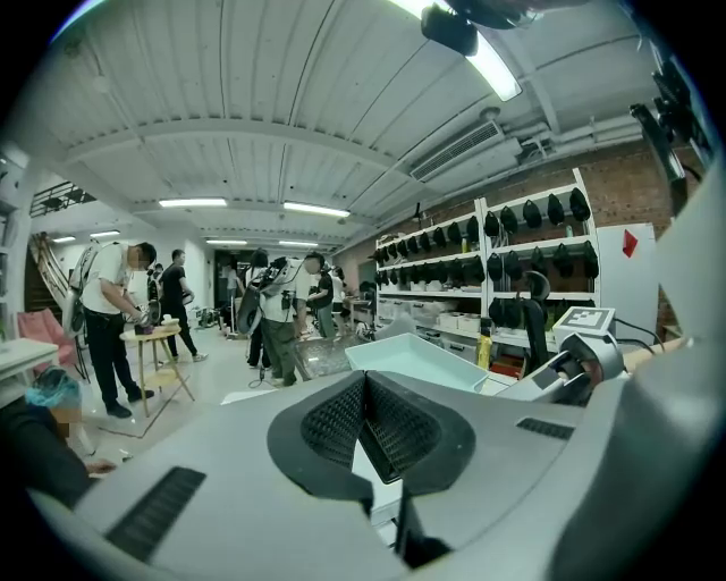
(1) Am I right that the point at [483, 154] is closer to the camera than the point at [403, 287], or not?
Solution: yes
(2) distance from camera to the point at [442, 213]? Roughly is fine. Write numbers in words.
Solution: two hundred seventy-seven centimetres
(3) Range to the point at [467, 198]? Roughly is fine. Write numbers in words.
Solution: two hundred thirty-two centimetres
(4) how much further back is the point at [389, 139] compared to the point at [496, 311]
Roughly is fine. Write numbers in words.
Solution: thirty-six centimetres
(5) The point at [403, 287] from the point at [483, 154], distance? Roughly is fine. Write numbers in words.
Solution: two hundred twenty-one centimetres
(6) how far between the point at [389, 139] and the point at [496, 311]
Roughly is fine. Write numbers in words.
Solution: two hundred forty centimetres
